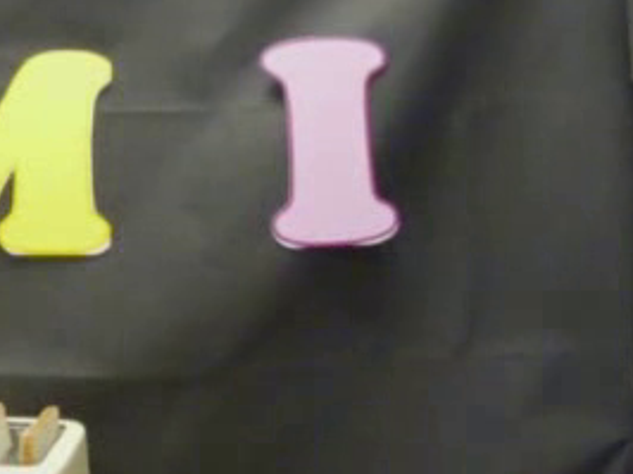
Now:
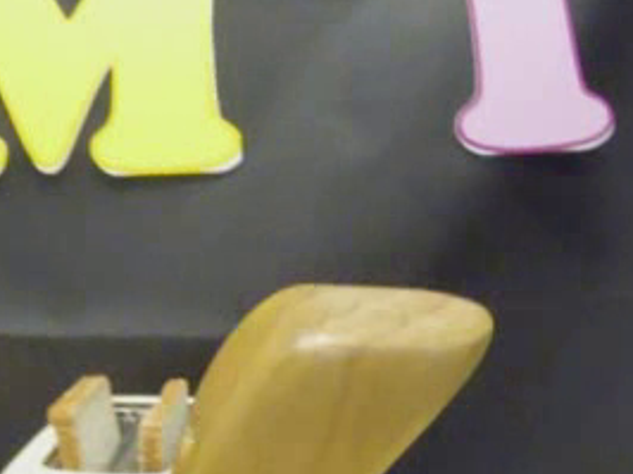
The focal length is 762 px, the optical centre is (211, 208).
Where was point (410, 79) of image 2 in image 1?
[241, 187]
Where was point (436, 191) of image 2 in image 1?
[257, 274]
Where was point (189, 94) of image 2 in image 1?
[72, 194]
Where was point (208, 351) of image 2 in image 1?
[80, 387]
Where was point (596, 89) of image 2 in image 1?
[385, 196]
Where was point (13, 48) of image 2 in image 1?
out of view
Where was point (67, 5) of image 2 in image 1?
out of view
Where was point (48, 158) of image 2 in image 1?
out of view
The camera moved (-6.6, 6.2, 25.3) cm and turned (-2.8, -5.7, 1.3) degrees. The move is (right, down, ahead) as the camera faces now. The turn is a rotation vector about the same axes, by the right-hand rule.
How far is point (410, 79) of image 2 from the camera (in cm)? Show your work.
Match in image 1: (241, 187)
Lens distortion: too large to triangulate
Depth ~ 73.1 cm
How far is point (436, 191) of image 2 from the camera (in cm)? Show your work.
Match in image 1: (257, 274)
Lens distortion: too large to triangulate
Depth ~ 72.2 cm
